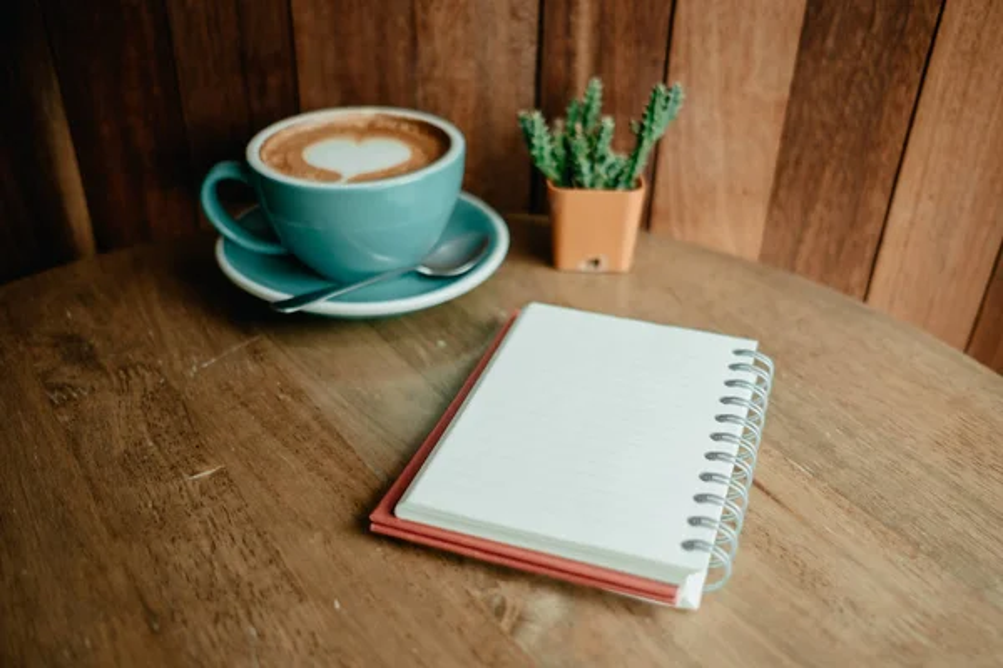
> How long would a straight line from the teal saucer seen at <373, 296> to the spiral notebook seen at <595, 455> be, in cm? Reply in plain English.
It's about 15.8 cm.
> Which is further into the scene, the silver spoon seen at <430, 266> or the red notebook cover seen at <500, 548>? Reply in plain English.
I'd go with the silver spoon.
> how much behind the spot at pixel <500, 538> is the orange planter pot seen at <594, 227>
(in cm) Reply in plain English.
Around 15.7 cm deeper.
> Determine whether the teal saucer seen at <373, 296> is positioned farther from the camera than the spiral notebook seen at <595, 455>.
yes
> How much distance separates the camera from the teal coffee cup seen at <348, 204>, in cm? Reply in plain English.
The teal coffee cup seen at <348, 204> sits about 62.9 cm away.
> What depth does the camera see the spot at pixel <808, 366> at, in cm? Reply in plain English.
Approximately 63.2 cm.
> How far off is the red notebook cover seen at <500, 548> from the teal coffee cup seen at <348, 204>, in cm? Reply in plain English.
~19.0 cm
